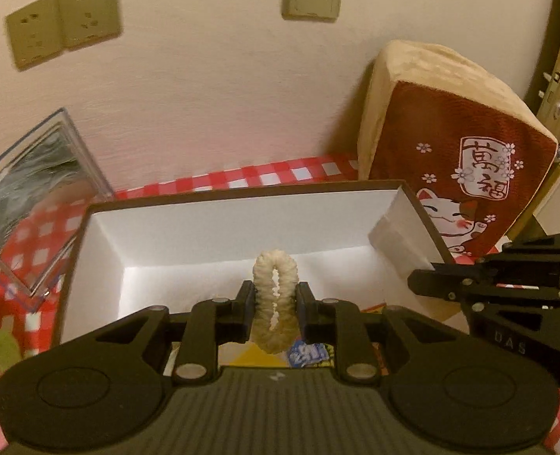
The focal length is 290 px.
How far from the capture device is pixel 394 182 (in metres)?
0.30

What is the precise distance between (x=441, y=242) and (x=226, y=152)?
0.35 meters

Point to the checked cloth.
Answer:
(286,172)

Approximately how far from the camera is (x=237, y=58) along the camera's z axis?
348 mm

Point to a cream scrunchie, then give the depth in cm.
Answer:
[261,289], 14.0 cm

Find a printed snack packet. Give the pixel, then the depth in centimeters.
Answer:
(309, 354), 25.9 centimeters

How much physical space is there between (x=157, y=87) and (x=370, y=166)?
0.981 feet

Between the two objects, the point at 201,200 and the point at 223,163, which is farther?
the point at 223,163

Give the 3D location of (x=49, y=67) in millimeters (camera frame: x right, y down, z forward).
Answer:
(-309, -211, 252)

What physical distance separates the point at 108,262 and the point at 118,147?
7.68 inches

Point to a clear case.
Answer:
[32, 211]

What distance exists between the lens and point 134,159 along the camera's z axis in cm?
40.7

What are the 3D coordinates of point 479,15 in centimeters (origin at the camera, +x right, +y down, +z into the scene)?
(39.9, -41.3, 35.4)

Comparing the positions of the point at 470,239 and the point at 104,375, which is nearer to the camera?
the point at 104,375

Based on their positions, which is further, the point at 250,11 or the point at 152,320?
the point at 250,11

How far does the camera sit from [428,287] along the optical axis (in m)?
0.17

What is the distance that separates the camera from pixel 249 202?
0.932ft

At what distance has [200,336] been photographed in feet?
0.25

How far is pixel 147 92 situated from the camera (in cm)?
34.0

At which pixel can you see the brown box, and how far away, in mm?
(247,198), 279 mm

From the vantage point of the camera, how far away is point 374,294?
0.33m

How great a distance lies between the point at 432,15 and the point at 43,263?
0.71 m

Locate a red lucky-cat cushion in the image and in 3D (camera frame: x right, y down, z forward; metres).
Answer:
(461, 157), at (0.201, -0.076, 0.269)
